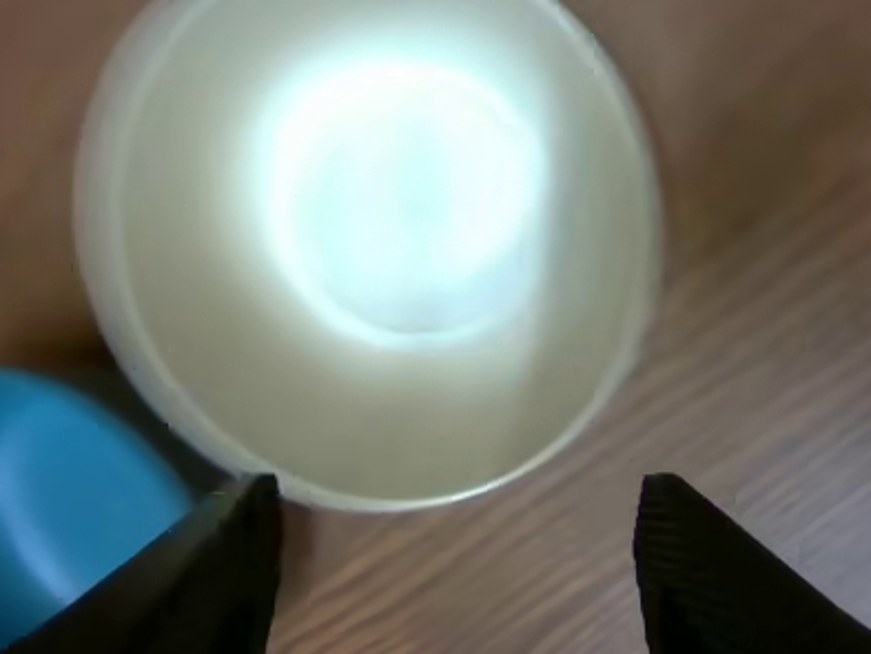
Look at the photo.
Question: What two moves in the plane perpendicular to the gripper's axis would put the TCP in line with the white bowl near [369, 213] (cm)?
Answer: The gripper should go 3.0 cm left and 2.8 cm down.

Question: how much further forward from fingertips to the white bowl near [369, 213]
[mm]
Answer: 180 mm more.

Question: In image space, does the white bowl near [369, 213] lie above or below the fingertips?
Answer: In the 2D image, the white bowl near [369, 213] is above the fingertips.

